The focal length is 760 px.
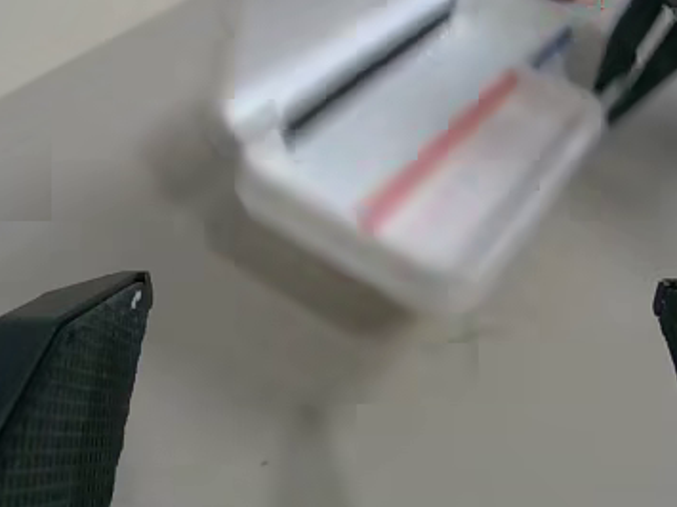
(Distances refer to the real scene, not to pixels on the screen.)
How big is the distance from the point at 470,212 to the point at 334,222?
55mm

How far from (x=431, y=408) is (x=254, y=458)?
5.6 centimetres

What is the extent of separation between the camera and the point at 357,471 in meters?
0.21

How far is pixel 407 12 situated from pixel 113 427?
26.2 cm

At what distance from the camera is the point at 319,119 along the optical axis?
28.7 centimetres

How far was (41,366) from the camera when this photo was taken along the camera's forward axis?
0.07 m

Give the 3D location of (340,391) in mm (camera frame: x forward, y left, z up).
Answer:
(232, -1, -43)

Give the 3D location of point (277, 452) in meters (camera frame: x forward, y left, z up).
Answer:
(0.216, 0.017, -0.057)

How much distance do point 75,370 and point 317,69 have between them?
0.21m

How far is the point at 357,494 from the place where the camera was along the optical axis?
0.678 feet

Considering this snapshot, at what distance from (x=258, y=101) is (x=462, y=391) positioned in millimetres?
116

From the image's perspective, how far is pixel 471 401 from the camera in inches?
9.11

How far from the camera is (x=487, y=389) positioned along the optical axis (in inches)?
9.24

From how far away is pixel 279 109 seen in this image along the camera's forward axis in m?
0.26

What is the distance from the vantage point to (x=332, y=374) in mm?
237

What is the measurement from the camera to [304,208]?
0.24 meters

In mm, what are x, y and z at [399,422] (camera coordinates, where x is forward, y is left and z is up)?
(225, -18, -51)
